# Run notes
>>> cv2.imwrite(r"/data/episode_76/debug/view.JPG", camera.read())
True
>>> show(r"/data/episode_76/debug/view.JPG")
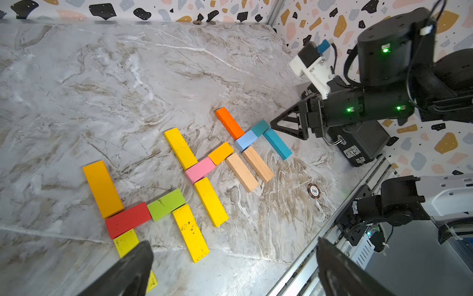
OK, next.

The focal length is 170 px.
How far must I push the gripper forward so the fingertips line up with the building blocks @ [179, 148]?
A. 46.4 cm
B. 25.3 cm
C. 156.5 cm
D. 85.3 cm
B.
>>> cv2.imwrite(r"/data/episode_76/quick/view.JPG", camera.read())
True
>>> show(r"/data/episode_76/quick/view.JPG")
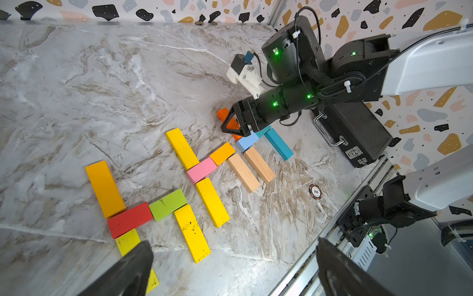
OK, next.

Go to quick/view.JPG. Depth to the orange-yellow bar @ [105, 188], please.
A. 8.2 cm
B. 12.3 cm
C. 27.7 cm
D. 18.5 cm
C.
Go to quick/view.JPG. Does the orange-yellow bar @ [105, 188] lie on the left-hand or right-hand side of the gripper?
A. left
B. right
A.
